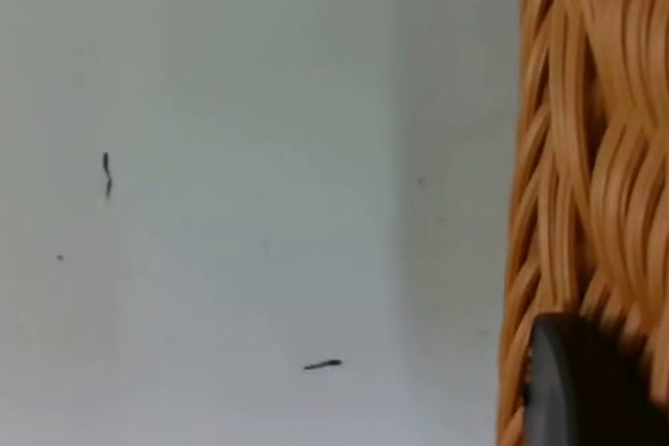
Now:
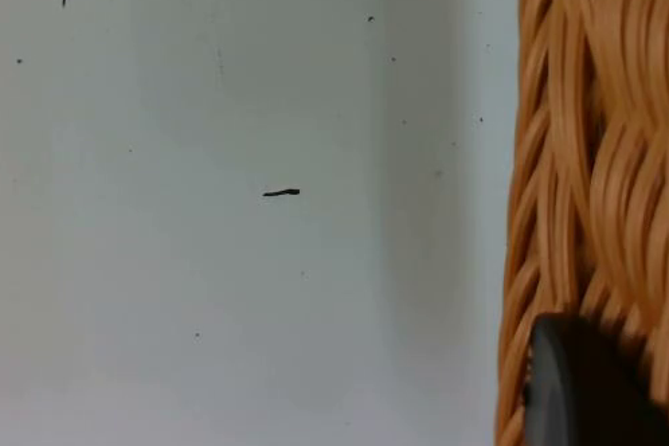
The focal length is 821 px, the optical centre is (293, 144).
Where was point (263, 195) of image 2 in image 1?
[306, 368]
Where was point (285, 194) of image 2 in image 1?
[327, 365]
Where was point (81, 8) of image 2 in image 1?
[125, 198]
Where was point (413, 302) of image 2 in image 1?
out of view
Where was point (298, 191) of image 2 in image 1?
[340, 362]
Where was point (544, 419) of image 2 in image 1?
on the gripper
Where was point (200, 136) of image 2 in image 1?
[242, 315]
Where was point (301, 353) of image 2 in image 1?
out of view
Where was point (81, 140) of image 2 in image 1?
[121, 331]
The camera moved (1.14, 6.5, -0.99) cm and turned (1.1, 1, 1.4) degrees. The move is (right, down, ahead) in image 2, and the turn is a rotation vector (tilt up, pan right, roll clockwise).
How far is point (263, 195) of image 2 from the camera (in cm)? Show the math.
Same point in image 1: (306, 368)
Lens distortion: small
Corrected for the turn = (306, 368) rotated by (-1.1, -1, -1.4) degrees = (297, 385)
Shift in y = 385 − 195 = 190 px
Pixels from centre = 385 − 144 = 241 px
Depth = (focal length × move down − pixels from centre × move ahead) / shift = (821 × 6.5 − 241 × (-0.99)) / 190 = (5336.5 − (-238.59)) / 190 = 5575.09 / 190 = 29.3 cm
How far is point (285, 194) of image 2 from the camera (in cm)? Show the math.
Same point in image 1: (327, 365)
Lens distortion: small
Corrected for the turn = (327, 365) rotated by (-1.1, -1, -1.4) degrees = (318, 381)
Shift in y = 381 − 194 = 187 px
Pixels from centre = 381 − 144 = 237 px
Depth = (focal length × move down − pixels from centre × move ahead) / shift = (821 × 6.5 − 237 × (-0.99)) / 187 = (5336.5 − (-234.63)) / 187 = 5571.13 / 187 = 29.8 cm
